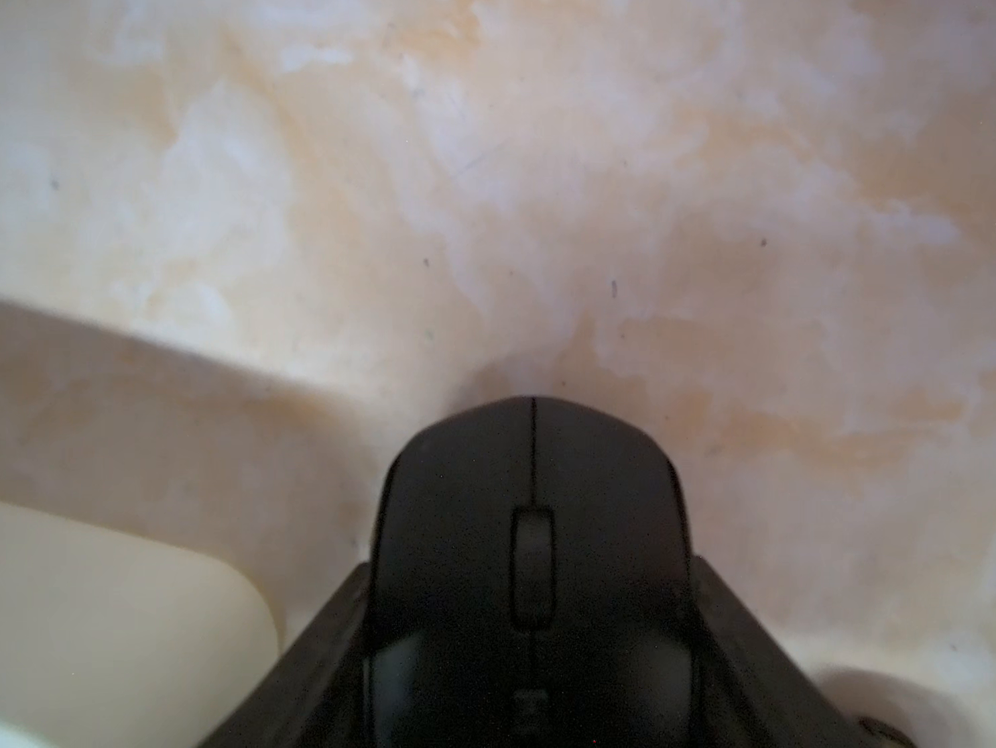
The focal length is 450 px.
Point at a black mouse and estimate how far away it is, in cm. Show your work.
Pixel: (531, 618)
Edges: (371, 572), (689, 572)
Apparent span = 689 - 371 = 318 px
Actual span ≈ 5.2 cm
Distance from the camera = focal length · actual span / apparent span = 450 · 5.2 / 318 = 7.4 cm
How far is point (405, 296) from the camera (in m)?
0.090
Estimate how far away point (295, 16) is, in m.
0.081
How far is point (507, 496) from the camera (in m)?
0.073
